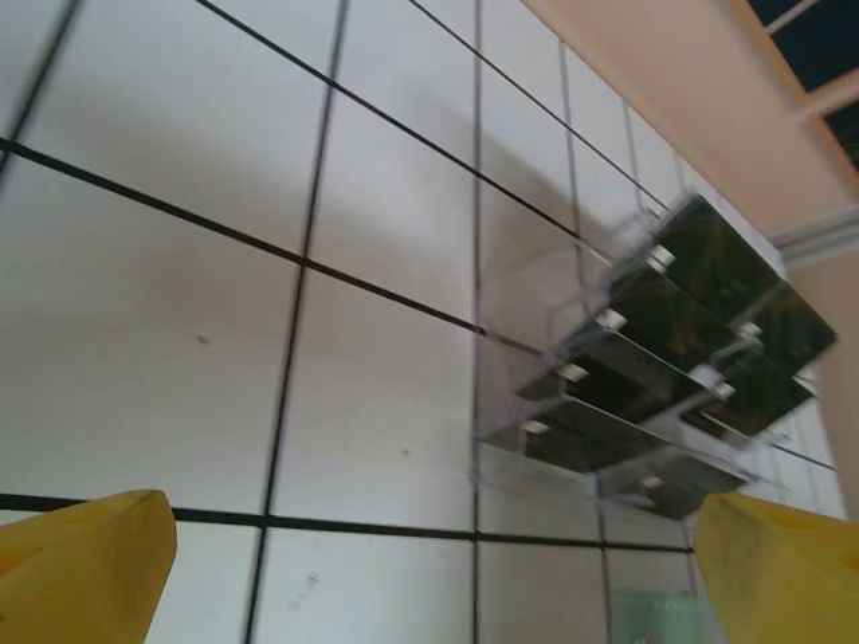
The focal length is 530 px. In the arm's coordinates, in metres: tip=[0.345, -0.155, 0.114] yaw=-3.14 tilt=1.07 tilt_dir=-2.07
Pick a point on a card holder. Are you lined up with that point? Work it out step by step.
Card holder: at (651, 617)
Spot straight below the gripper: (213, 534)
Error right in the image ≈ 0.259 m
Error up in the image ≈ -0.038 m
Image right, in the arm's axes = (cos(yaw), sin(yaw)) = (cos(-3.14), sin(-3.14)) = (-1.000, -0.002)
Image up, in the arm's axes = (-sin(yaw), cos(yaw)) = (0.002, -1.000)
Move = error right × image right + error up × image up = 0.259 × (-1.000, -0.002) + (-0.038) × (0.002, -1.000) = (-0.259, 0.037) m
Goal = tip + move = (0.345, -0.155) + (-0.259, 0.037) = (0.086, -0.118) m
Distance to move = √((-0.259)² + 0.037²) = 0.262 m
Lined up (within 0.02 m)? 0.262 ≥ 0.02, so no
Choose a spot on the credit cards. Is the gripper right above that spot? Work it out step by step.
Credit cards: at (644, 362)
Spot straight below the gripper: (213, 534)
Error right in the image ≈ 0.152 m
Error up in the image ≈ 0.073 m
Image right, in the arm's axes = (cos(yaw), sin(yaw)) = (cos(-3.14), sin(-3.14)) = (-1.000, -0.002)
Image up, in the arm's axes = (-sin(yaw), cos(yaw)) = (0.002, -1.000)
Move = error right × image right + error up × image up = 0.152 × (-1.000, -0.002) + 0.073 × (0.002, -1.000) = (-0.152, -0.073) m
Goal = tip + move = (0.345, -0.155) + (-0.152, -0.073) = (0.193, -0.228) m
Distance to move = √((-0.152)² + (-0.073)²) = 0.169 m
Lined up (within 0.02 m)? 0.169 ≥ 0.02, so no
